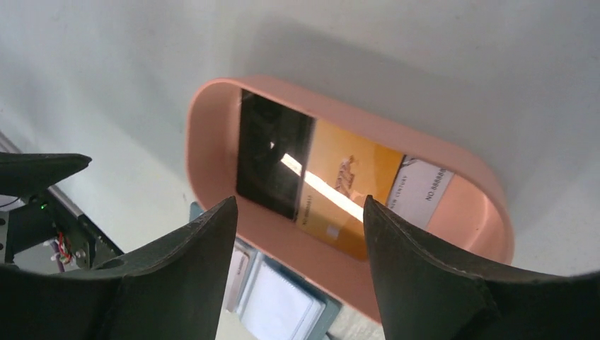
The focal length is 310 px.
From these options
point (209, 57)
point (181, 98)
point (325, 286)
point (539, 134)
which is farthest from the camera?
point (181, 98)

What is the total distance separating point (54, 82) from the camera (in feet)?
1.168

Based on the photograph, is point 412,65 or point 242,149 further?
point 242,149

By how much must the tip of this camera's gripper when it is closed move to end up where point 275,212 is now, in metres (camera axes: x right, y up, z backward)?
(-0.019, -0.015, -0.078)

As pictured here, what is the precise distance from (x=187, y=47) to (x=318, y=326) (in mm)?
242

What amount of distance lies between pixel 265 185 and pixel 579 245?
0.585 ft

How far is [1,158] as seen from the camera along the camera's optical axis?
0.690 feet

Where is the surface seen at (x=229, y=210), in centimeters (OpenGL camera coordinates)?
(-3.2, -1.8, -13.2)

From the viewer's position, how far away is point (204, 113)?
198mm

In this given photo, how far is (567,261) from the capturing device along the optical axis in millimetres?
151

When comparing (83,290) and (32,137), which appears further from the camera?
(32,137)

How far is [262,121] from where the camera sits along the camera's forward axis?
0.201 metres

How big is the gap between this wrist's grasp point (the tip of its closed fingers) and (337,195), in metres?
0.051

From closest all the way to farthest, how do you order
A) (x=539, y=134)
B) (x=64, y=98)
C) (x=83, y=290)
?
1. (x=83, y=290)
2. (x=539, y=134)
3. (x=64, y=98)

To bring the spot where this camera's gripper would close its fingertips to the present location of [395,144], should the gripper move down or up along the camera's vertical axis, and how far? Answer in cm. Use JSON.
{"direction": "up", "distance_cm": 2.8}

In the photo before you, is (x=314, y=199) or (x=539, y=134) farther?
(x=314, y=199)

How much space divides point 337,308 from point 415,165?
0.132 m

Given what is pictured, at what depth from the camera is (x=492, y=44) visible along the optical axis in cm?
13.9

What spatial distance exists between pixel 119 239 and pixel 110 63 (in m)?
0.233

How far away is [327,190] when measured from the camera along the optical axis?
0.197m

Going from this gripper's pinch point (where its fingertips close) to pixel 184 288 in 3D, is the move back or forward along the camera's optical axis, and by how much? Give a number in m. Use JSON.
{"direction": "back", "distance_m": 0.067}

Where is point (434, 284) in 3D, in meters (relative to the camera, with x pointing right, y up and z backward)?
(0.031, -0.027, -0.071)

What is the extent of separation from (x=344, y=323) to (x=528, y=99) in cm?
19.9

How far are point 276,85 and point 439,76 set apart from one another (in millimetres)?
87

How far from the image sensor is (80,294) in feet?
0.145

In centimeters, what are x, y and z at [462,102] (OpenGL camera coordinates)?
(8.0, 3.4, -15.2)

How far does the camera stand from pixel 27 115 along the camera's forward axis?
42.5cm
